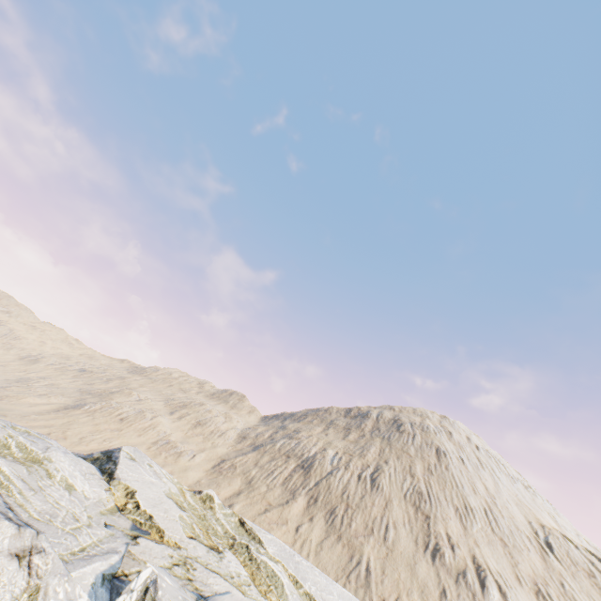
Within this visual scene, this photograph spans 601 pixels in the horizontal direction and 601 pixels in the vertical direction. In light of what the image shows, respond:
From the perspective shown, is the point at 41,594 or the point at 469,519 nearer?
the point at 41,594

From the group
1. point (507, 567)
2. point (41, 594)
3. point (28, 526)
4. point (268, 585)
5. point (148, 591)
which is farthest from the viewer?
point (507, 567)

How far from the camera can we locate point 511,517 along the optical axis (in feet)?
186

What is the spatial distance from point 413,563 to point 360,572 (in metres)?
8.71

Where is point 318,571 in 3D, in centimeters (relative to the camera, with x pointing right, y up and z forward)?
(104, -1545, 1714)

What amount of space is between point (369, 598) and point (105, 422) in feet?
195

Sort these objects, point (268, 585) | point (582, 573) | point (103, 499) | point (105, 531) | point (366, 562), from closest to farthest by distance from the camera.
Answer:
1. point (105, 531)
2. point (103, 499)
3. point (268, 585)
4. point (366, 562)
5. point (582, 573)

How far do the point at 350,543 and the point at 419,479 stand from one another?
22948 mm

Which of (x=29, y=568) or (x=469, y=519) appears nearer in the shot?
(x=29, y=568)

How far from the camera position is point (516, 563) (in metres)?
46.2

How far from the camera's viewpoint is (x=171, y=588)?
8.27 m

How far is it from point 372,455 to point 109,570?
220 ft

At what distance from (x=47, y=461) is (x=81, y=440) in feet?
182

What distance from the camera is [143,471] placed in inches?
635

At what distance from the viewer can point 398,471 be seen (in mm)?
61969

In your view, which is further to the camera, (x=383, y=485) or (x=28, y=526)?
(x=383, y=485)

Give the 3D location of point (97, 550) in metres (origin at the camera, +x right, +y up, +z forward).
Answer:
(-6.96, -8.56, 10.28)

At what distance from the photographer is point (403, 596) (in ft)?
120

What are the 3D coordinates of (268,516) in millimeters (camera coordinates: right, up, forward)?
(-5077, -33775, 47094)

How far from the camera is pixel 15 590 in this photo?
5789 millimetres

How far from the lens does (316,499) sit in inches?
2083

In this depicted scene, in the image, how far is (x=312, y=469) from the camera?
6059 centimetres

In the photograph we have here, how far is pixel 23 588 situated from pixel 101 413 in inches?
3049
